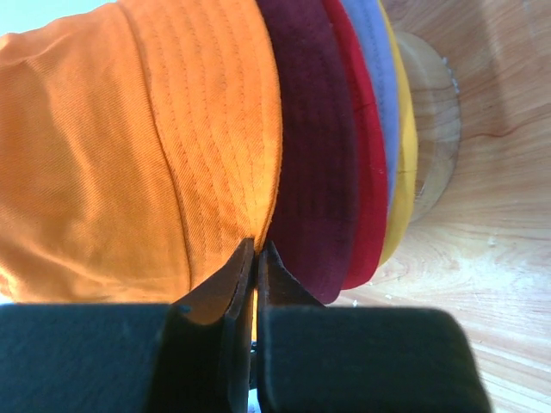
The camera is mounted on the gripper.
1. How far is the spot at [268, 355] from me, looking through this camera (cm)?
Somewhere near 3.0 cm.
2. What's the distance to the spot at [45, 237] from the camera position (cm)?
13.0 cm or so.
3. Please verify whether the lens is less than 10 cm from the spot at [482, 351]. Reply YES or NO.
NO
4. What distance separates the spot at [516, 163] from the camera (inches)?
It's roughly 7.1 in from the lens.
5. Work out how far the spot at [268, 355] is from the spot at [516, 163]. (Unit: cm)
Looks like 20.3 cm.
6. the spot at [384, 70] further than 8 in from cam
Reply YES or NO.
NO
